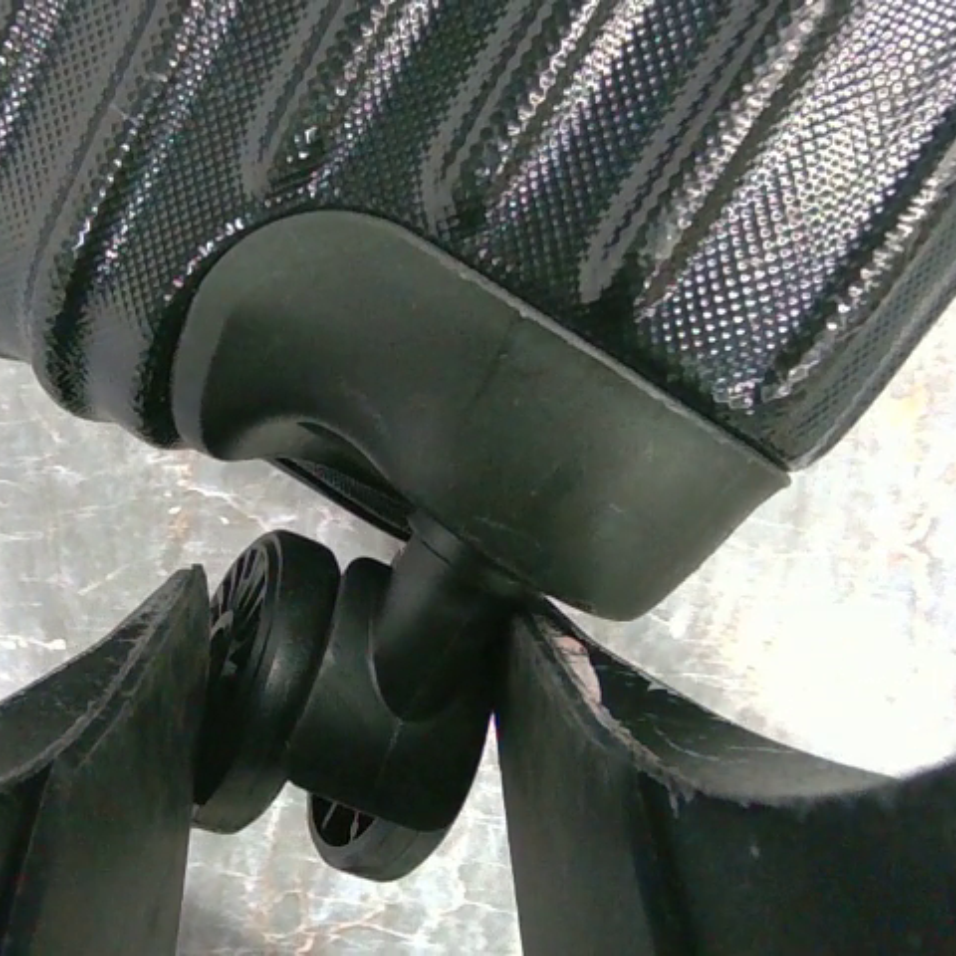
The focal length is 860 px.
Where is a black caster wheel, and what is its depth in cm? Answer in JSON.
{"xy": [275, 598], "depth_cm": 13.2}
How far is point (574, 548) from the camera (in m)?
0.106
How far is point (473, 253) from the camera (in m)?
0.096
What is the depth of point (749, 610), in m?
0.307
